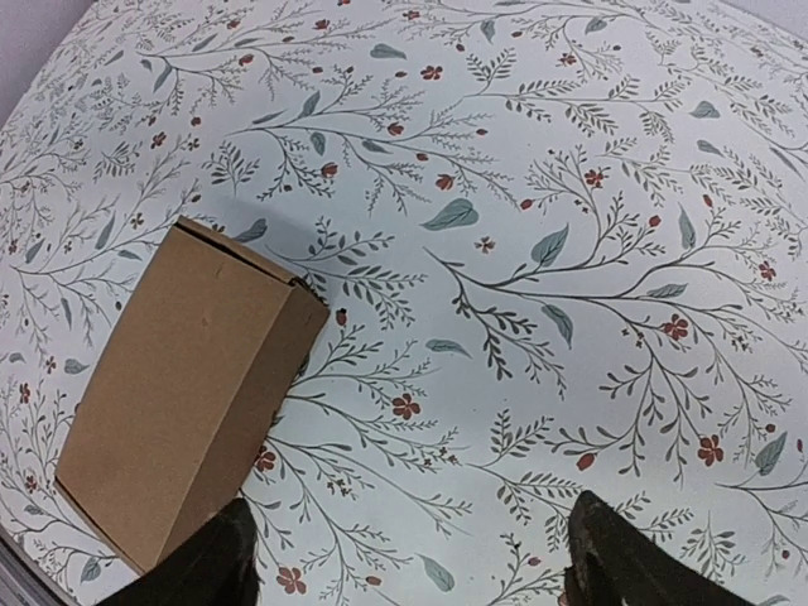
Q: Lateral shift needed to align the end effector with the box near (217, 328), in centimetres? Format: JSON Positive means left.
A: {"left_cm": 9}
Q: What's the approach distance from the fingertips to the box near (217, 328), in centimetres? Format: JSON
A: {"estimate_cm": 11}
